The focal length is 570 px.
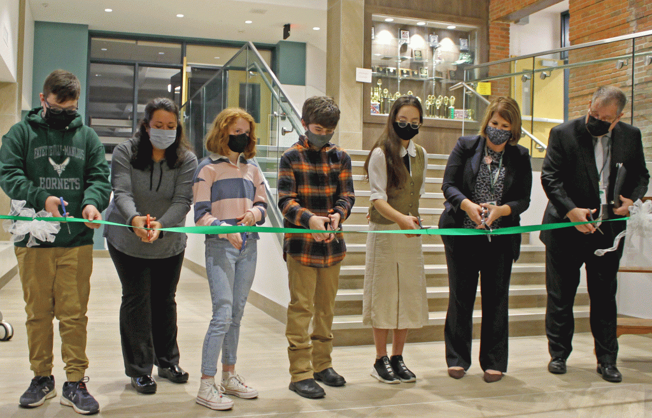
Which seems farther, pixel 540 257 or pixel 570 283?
pixel 540 257

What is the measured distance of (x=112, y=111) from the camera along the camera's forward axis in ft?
38.9

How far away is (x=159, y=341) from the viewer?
9.95 feet

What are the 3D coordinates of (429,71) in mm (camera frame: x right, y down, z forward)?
(1473, -1962, 8117)

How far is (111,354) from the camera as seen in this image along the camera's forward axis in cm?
355

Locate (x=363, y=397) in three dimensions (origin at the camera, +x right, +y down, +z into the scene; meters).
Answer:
(0.18, 0.91, 2.76)

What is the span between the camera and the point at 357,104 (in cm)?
759

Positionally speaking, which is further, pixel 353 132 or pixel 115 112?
pixel 115 112

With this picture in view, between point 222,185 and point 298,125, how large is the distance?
7.53 feet

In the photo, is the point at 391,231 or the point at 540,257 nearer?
the point at 391,231

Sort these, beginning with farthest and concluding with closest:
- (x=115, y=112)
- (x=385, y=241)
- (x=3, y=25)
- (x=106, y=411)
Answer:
(x=115, y=112) → (x=3, y=25) → (x=385, y=241) → (x=106, y=411)

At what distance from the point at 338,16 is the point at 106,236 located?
18.4ft

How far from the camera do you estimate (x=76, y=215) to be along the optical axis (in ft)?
8.53

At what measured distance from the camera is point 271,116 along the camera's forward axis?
5.25 metres

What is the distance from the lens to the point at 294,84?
40.8 ft

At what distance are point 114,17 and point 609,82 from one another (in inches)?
350

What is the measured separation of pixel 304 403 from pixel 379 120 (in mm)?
5586

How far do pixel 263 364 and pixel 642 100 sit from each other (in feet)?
13.4

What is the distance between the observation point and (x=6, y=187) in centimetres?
245

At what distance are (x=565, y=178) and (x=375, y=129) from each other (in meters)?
4.71

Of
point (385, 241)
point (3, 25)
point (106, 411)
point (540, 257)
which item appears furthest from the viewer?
point (3, 25)

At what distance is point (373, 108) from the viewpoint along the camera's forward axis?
7.79 metres

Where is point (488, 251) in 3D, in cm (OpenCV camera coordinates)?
(87, 23, 306)
